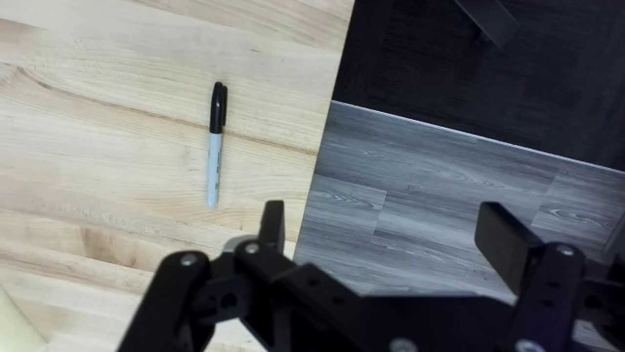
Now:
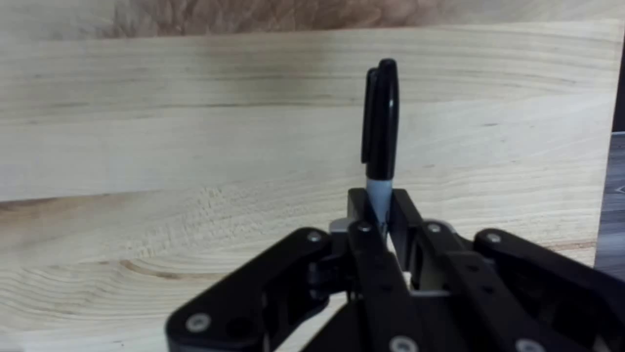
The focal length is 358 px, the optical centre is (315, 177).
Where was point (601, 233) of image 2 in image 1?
[321, 148]
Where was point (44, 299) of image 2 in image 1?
out of view
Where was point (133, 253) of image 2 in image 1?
[25, 64]
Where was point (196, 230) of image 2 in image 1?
[64, 61]
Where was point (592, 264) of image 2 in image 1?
[312, 168]
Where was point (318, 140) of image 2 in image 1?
[144, 26]
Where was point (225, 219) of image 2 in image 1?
[82, 60]
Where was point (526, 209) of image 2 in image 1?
[272, 115]
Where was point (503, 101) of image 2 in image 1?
[264, 37]
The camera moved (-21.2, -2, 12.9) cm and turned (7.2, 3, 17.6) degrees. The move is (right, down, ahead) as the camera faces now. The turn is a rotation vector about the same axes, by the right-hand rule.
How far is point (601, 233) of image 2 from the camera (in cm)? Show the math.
In image 1: (321, 148)
Lens distortion: small
With the camera's turn undone = (321, 148) rotated by (-7.2, -3, -17.6) degrees = (300, 195)
Parallax in x = 300 − 601 = -301 px
Pixels from centre = 300 − 315 = -15 px
Depth = (focal length × move right − pixels from centre × move ahead) / parallax = (358 × (-21.2) − (-15) × 12.9) / (-301) = (-7589.6 − (-193.5)) / (-301) = -7396.1 / (-301) = 24.6 cm
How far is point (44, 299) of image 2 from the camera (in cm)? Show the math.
In image 1: out of view, so can't triangulate
Depth ≈ 22.3 cm
